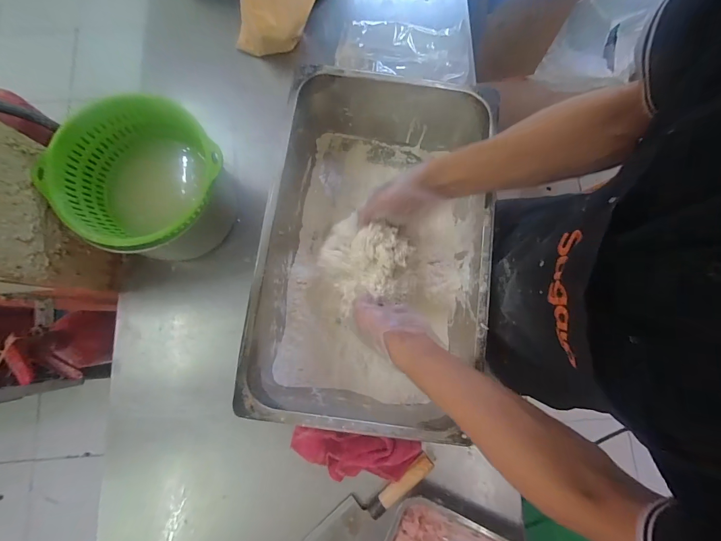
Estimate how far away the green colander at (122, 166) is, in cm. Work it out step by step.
Endpoints: (32, 180), (231, 180)
True size ≈ 30.2 cm
Size in pixels = 231 - 32 = 199 px
Focal length ≈ 320 px
Distance = focal length · true size / size in pixels = 320 · 30.2 / 199 = 48.6 cm
